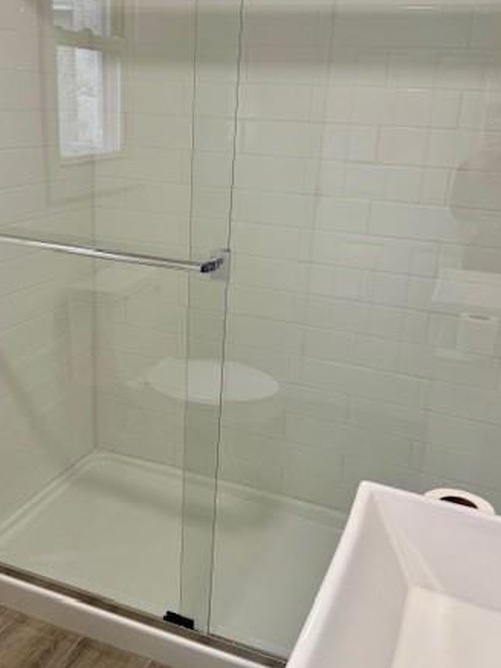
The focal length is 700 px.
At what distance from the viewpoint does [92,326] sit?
7.79 feet

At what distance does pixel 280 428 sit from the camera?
7.78 ft

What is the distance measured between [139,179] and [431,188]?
941 mm

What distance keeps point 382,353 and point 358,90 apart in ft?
2.63

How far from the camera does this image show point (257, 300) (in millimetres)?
2297

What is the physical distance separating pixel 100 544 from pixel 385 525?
4.28 feet

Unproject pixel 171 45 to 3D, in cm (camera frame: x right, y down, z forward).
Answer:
(-25, -92, 219)

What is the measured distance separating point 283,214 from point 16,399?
103 centimetres

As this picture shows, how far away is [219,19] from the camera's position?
2057 mm

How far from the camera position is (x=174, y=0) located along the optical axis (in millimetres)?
2139

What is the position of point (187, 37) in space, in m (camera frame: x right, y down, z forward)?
(-0.20, -0.93, 2.15)

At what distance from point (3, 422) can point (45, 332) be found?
0.32m

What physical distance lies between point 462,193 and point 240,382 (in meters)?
0.89

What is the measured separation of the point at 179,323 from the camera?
88.1 inches

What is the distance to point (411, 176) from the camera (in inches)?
82.2

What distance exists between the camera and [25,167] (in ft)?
6.79

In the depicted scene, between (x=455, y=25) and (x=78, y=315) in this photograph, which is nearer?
(x=455, y=25)

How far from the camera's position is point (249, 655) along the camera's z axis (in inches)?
69.9

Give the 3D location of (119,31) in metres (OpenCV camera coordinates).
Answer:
(-0.42, -0.98, 2.21)
